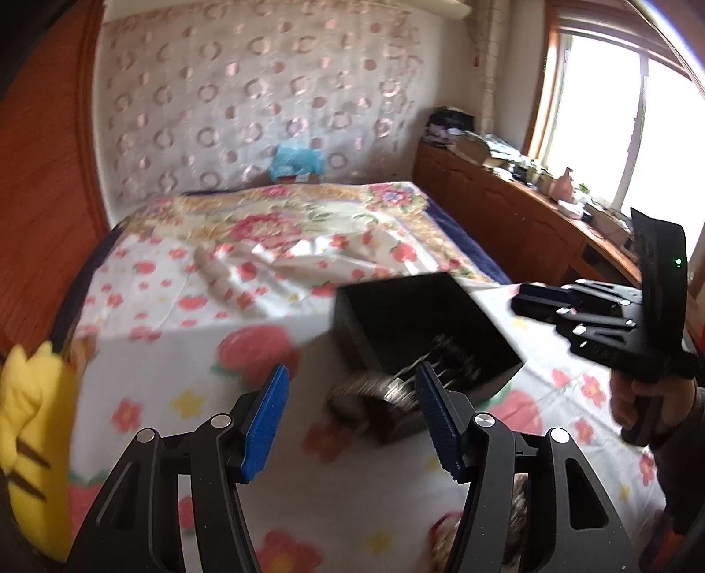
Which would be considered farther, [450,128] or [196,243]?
[450,128]

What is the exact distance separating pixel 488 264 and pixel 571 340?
3.031ft

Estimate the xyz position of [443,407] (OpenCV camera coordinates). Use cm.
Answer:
(3.1, 3.7, 8.4)

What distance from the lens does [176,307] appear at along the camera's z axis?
56.8 cm

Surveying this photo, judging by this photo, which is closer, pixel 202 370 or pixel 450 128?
pixel 202 370

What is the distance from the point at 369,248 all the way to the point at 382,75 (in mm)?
1562

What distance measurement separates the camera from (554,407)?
213 mm

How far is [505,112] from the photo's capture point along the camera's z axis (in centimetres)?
142.5

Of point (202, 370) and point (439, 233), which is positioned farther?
point (439, 233)

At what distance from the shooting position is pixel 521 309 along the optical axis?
187 millimetres

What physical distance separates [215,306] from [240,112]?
4.964 feet

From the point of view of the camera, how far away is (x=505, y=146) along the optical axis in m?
1.365

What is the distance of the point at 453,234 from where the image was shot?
3.581 feet

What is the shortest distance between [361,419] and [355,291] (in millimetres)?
108

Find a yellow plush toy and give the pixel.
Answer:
(31, 432)

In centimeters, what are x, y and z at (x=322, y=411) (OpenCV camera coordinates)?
(-2.3, 8.8, 20.1)

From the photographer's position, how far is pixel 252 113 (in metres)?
1.399

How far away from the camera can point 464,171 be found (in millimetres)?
1563

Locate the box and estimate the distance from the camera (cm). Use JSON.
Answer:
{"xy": [422, 326], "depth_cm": 27.9}

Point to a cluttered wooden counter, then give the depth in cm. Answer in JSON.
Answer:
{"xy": [506, 203], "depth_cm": 131.1}

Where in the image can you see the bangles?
(375,392)
